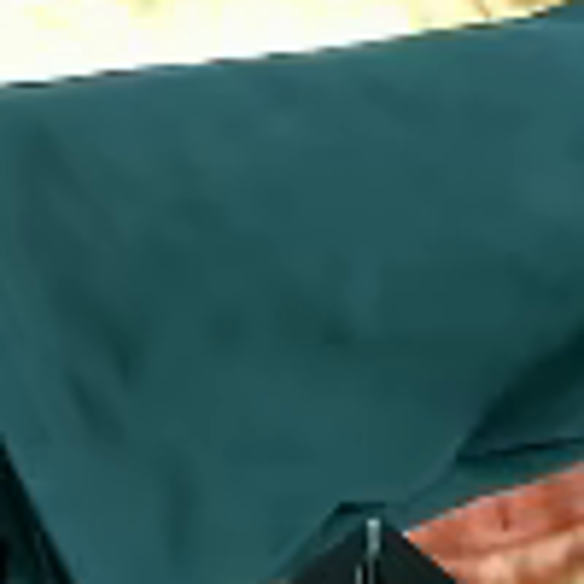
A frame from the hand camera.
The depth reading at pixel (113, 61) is 48.8 cm.
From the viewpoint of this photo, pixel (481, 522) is 54.3 cm away.
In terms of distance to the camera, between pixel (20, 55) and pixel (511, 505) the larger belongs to pixel (511, 505).
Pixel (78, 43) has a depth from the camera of 48.3 cm.
